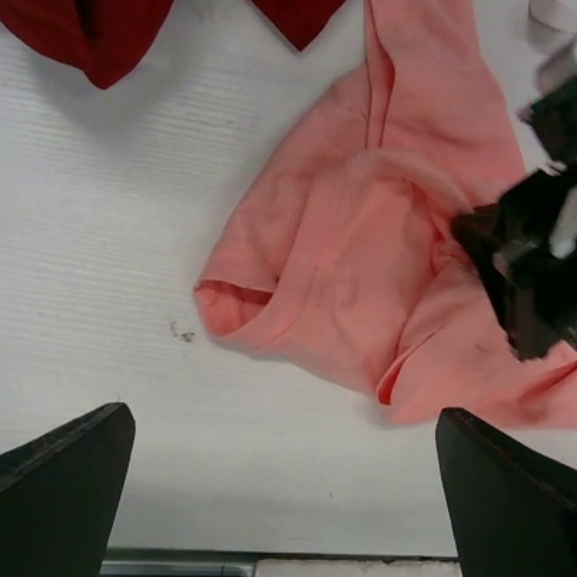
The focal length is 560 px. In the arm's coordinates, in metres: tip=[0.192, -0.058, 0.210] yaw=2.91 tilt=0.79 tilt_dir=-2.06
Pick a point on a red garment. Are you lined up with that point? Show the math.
Red garment: at (102, 36)
Where the gripper would land if it went straight down: (212, 339)
Offset right in the image ≈ -0.053 m
Offset up in the image ≈ 0.142 m
Image right, in the arm's axes = (cos(yaw), sin(yaw)) = (cos(2.91), sin(2.91)) = (-0.973, 0.230)
Image up, in the arm's axes = (-sin(yaw), cos(yaw)) = (-0.230, -0.973)
Move = offset right × image right + offset up × image up = -0.053 × (-0.973, 0.230) + 0.142 × (-0.230, -0.973) = (0.019, -0.150) m
Goal = tip + move = (0.192, -0.058) + (0.019, -0.150) = (0.211, -0.208) m
Distance to move = √(0.019² + (-0.150)²) = 0.151 m
Lined up (within 0.02 m)? 0.151 ≥ 0.02, so no
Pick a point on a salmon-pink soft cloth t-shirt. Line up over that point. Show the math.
Salmon-pink soft cloth t-shirt: at (338, 272)
Where the gripper would land if it went straight down: (212, 339)
Offset right in the image ≈ 0.070 m
Offset up in the image ≈ 0.040 m
Image right, in the arm's axes = (cos(yaw), sin(yaw)) = (cos(2.91), sin(2.91)) = (-0.973, 0.230)
Image up, in the arm's axes = (-sin(yaw), cos(yaw)) = (-0.230, -0.973)
Move = offset right × image right + offset up × image up = 0.070 × (-0.973, 0.230) + 0.040 × (-0.230, -0.973) = (-0.077, -0.023) m
Goal = tip + move = (0.192, -0.058) + (-0.077, -0.023) = (0.115, -0.081) m
Distance to move = √((-0.077)² + (-0.023)²) = 0.080 m
Lined up already (within 0.02 m)? 0.080 ≥ 0.02, so no
